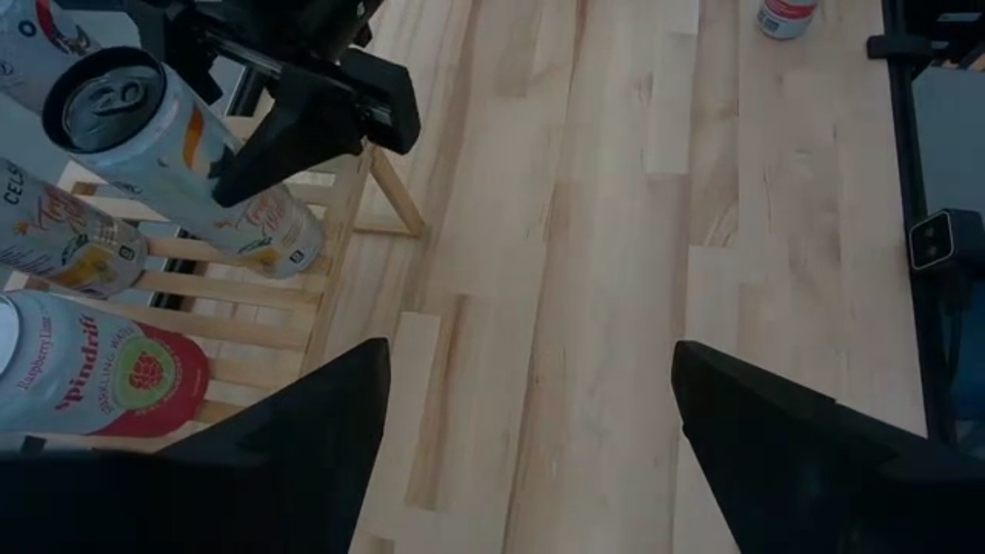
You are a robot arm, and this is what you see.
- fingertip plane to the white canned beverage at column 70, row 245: 7.7in
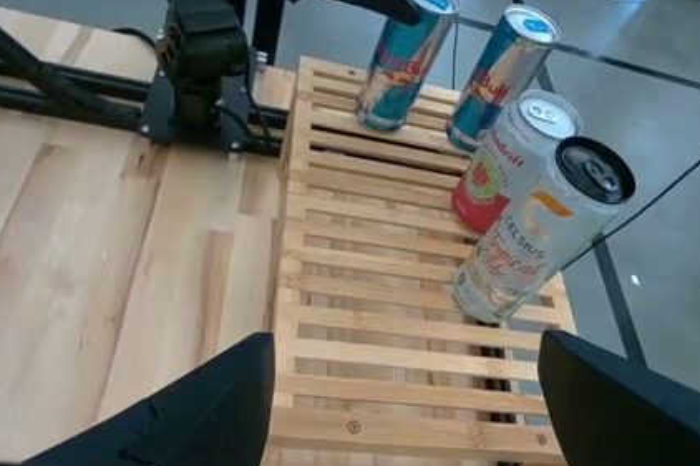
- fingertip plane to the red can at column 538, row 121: 12.5in
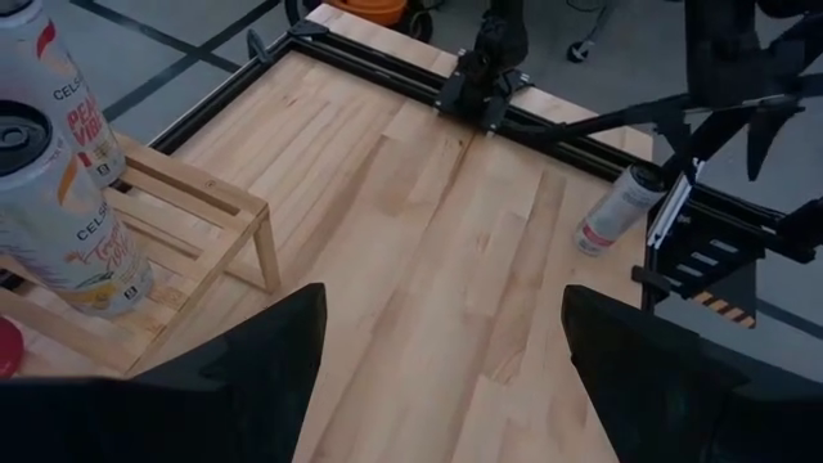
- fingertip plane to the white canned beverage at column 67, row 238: 4.7in
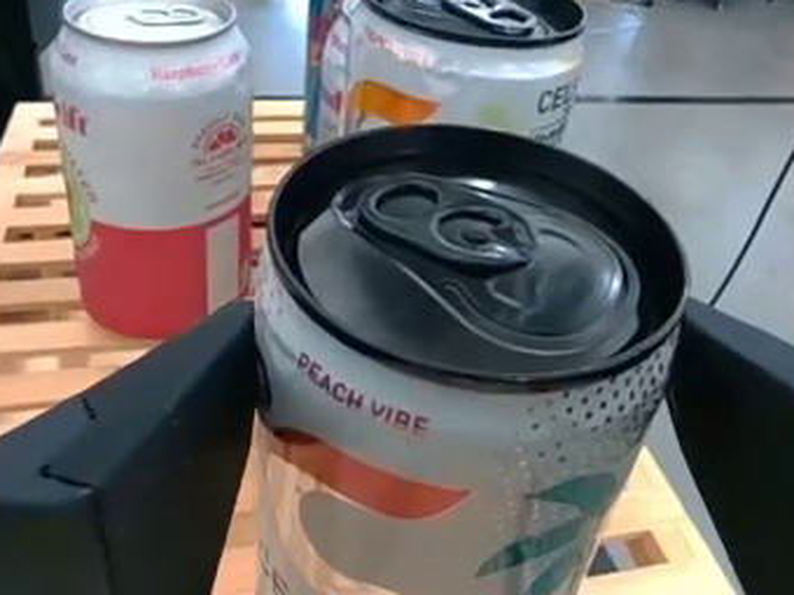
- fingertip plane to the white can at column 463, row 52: 2.6in
